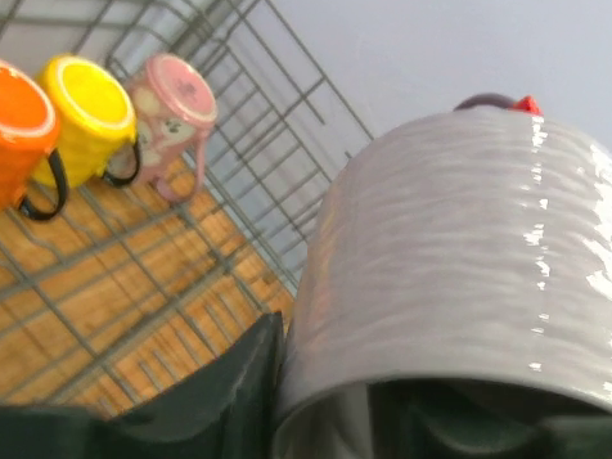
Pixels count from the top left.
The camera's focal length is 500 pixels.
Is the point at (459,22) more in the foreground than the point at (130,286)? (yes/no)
no
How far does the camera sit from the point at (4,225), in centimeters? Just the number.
45.4
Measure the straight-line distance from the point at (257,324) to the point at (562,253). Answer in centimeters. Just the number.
7.7
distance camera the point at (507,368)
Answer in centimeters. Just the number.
8.0
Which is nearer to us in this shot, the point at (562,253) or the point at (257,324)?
point at (562,253)
